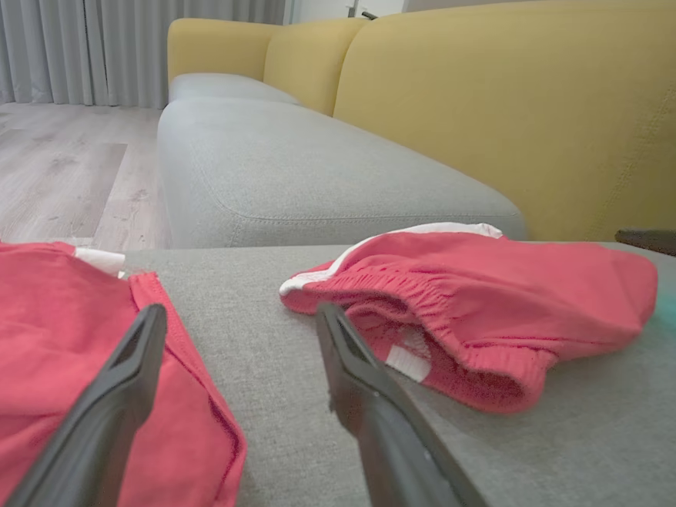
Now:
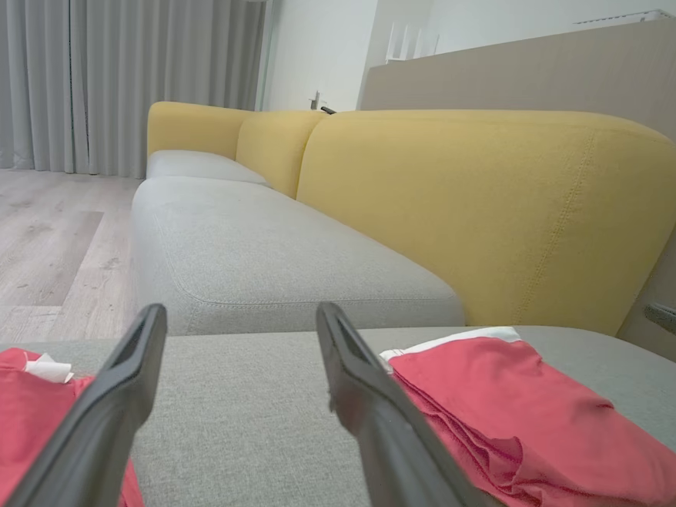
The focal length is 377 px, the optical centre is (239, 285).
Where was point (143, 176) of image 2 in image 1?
[165, 104]
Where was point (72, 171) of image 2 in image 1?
[92, 103]
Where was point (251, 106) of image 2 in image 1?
[279, 21]
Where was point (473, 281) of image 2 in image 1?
[540, 198]
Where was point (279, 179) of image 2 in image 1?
[313, 97]
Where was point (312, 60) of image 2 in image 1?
out of view
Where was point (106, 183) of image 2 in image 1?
[127, 114]
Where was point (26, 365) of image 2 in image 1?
[75, 251]
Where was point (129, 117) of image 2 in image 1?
[147, 40]
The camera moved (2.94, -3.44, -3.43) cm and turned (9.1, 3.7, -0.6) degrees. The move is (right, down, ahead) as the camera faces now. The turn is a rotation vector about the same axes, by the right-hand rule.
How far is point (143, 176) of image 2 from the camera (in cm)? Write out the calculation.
Same point in image 1: (165, 104)
Lens distortion: small
With the camera's turn undone = (165, 104) rotated by (-9.1, -3.7, 0.6) degrees = (146, 170)
Disparity in y = 170 - 176 = -6 px, too small to triangulate
Depth ≈ 345.8 cm
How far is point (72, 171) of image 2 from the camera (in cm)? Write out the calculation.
Same point in image 1: (92, 103)
Lens distortion: small
With the camera's turn undone = (92, 103) rotated by (-9.1, -3.7, 0.6) degrees = (75, 167)
Disparity in y = 167 - 171 = -4 px, too small to triangulate
Depth ≈ 330.4 cm
